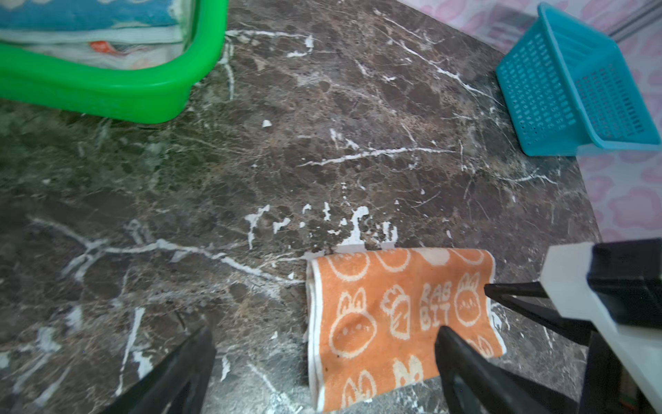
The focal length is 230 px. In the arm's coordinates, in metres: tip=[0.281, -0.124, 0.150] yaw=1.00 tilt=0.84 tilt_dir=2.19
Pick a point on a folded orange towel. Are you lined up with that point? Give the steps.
Folded orange towel: at (395, 323)
Spot straight below the gripper: (261, 308)
Error right in the picture ~ 0.141 m
Error up in the picture ~ -0.018 m
Picture right, in the arm's axes = (cos(yaw), sin(yaw)) = (cos(1.00), sin(1.00)) = (0.540, 0.841)
Picture up, in the arm's axes = (-sin(yaw), cos(yaw)) = (-0.841, 0.540)
Move = error right * picture right + error up * picture up = 0.141 * (0.540, 0.841) + (-0.018) * (-0.841, 0.540) = (0.091, 0.109) m
New position = tip + move = (0.281, -0.124) + (0.091, 0.109) = (0.372, -0.015) m
Length of the move = sqrt(0.091**2 + 0.109**2) = 0.142 m
Lined up (within 0.02 m)? 0.142 >= 0.02, so no
